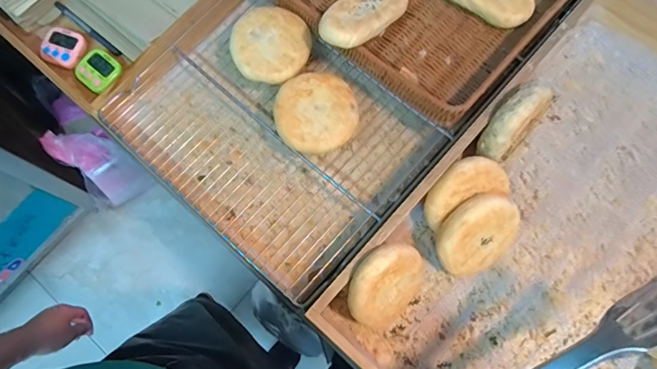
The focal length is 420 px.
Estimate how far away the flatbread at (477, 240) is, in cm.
52.5
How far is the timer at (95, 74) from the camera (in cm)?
65.4
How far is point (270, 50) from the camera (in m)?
0.57
